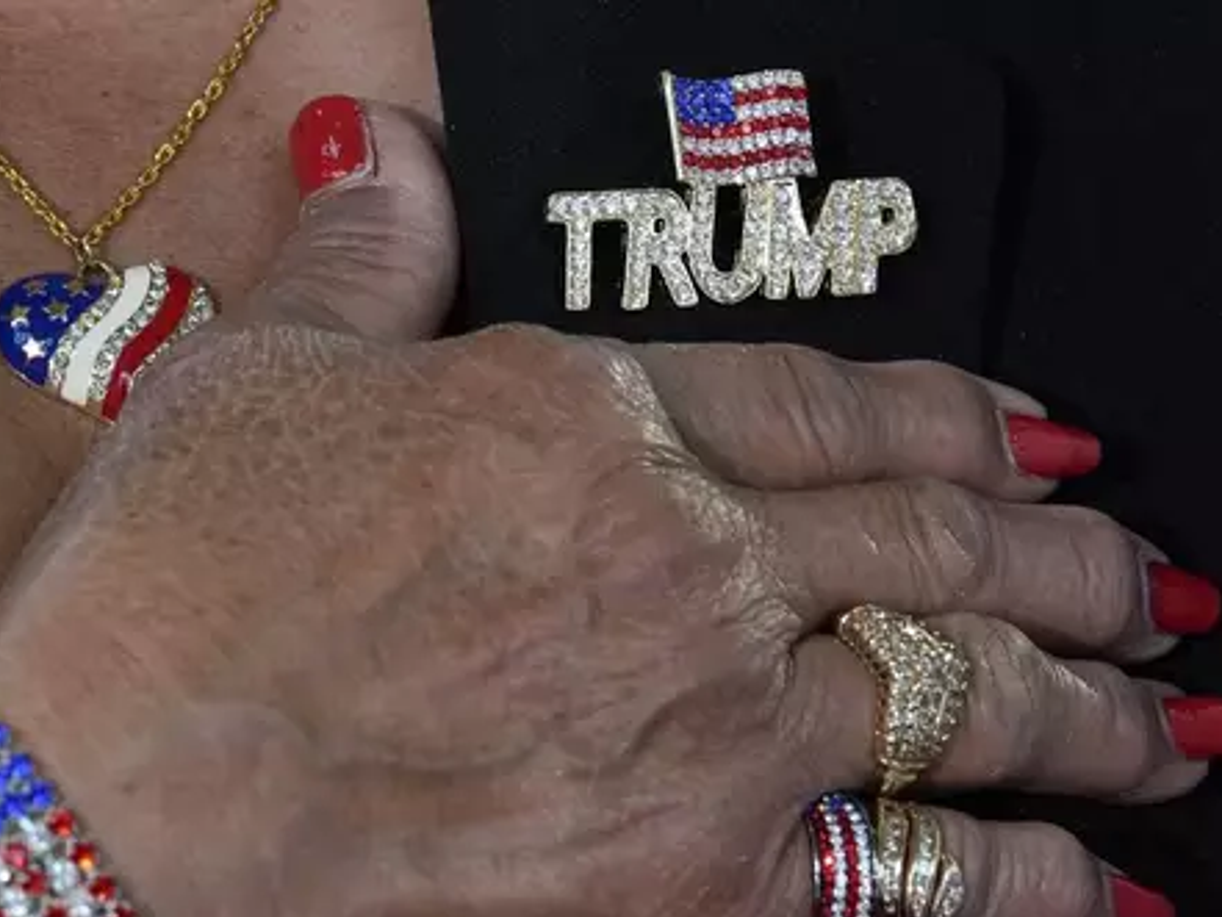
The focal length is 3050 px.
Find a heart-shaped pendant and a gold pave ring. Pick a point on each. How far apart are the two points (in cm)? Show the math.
Heart-shaped pendant: at (95, 331), depth ~ 42.9 cm
Gold pave ring: at (907, 691), depth ~ 39.0 cm
Offset in the image plane ~ 12.0 cm
Depth offset = 42.9 - 39.0 = 3.9 cm
Total distance = sqrt(offset in the image plane**2 + depth offset**2) = sqrt(12.0**2 + 3.9**2) = 12.6 cm
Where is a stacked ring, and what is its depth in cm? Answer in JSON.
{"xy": [838, 882], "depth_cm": 38.8}
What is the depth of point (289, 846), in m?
0.359
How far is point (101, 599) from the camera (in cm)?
36.0
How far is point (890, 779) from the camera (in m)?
0.394
